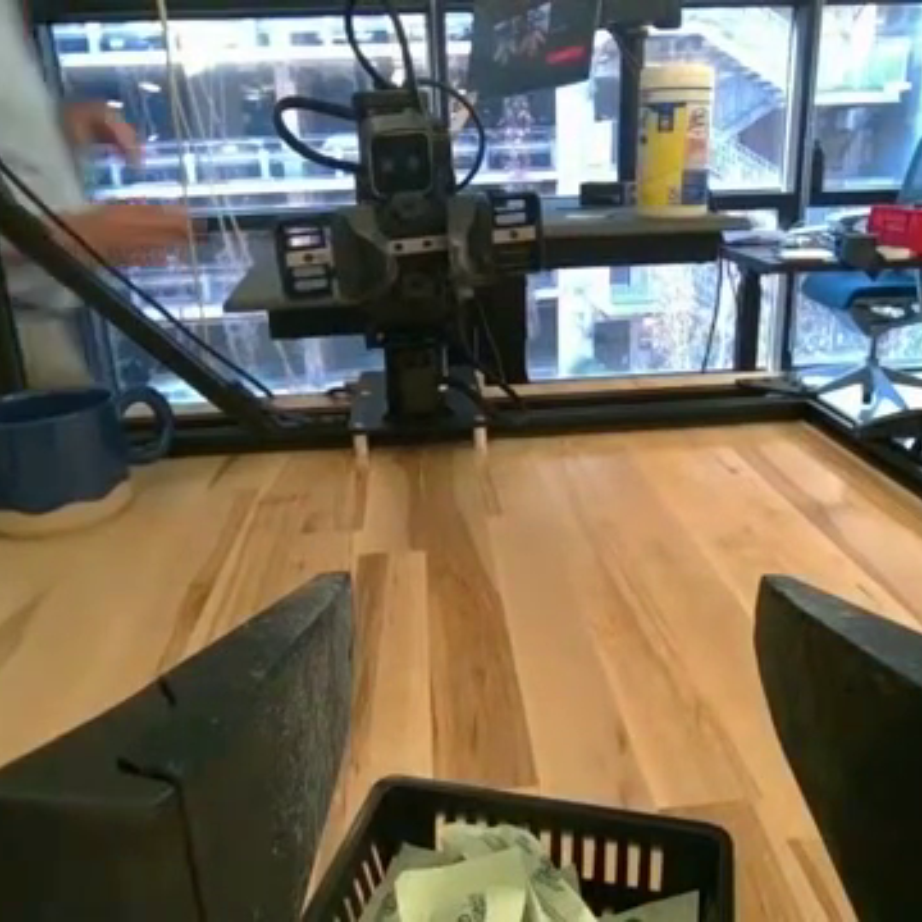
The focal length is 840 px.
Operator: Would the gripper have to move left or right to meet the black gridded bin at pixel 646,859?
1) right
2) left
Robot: 1
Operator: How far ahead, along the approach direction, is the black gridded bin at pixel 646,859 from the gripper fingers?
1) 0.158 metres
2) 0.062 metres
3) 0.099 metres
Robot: 3
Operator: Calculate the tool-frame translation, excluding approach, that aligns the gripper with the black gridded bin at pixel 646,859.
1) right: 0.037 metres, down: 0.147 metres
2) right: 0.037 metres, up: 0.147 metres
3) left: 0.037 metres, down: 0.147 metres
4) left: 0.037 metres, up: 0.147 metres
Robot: 1
